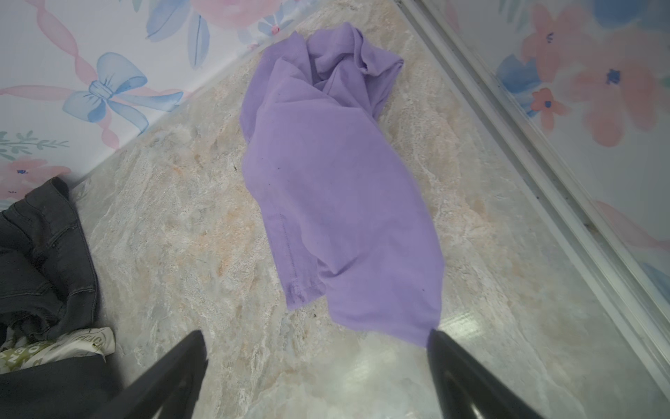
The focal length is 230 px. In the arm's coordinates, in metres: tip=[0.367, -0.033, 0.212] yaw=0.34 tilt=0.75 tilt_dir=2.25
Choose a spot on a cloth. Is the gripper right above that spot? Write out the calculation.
Cloth: pixel (352, 237)
Going straight down, the gripper lands at: (360, 298)
Offset right in the picture ≈ -0.005 m
Offset up in the picture ≈ 0.055 m
Picture right, in the arm's axes = (cos(yaw), sin(yaw)) = (cos(0.34), sin(0.34)) = (0.943, 0.333)
Picture up, in the arm's axes = (-sin(yaw), cos(yaw)) = (-0.333, 0.943)
Move = offset right * picture right + offset up * picture up = -0.005 * (0.943, 0.333) + 0.055 * (-0.333, 0.943) = (-0.023, 0.050) m
Target = tip + move = (0.367, -0.033) + (-0.023, 0.050) = (0.344, 0.017) m
Length of the move = sqrt((-0.023)^2 + 0.050^2) = 0.055 m
Lined up (within 0.02 m)? 0.055 >= 0.02, so no
